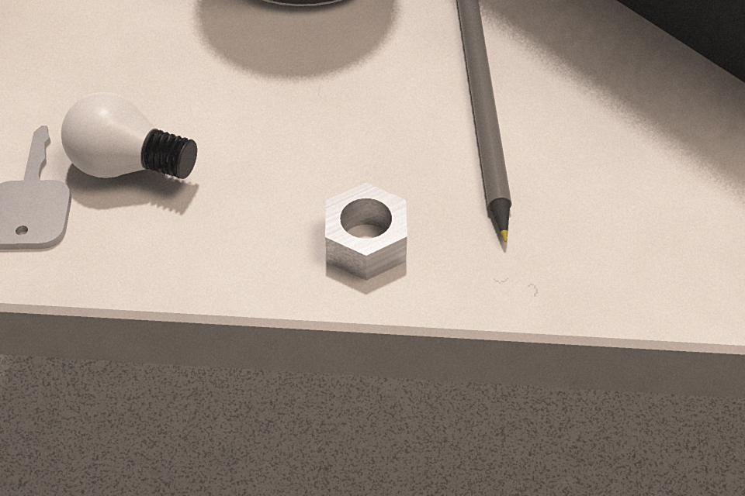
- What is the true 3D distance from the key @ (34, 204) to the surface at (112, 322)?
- about 0.052 meters
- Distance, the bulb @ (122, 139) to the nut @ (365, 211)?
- about 0.082 meters
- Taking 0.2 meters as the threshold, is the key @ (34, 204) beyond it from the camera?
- yes
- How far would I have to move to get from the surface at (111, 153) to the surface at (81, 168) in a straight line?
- about 0.013 meters
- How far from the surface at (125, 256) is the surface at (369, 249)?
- about 0.081 meters
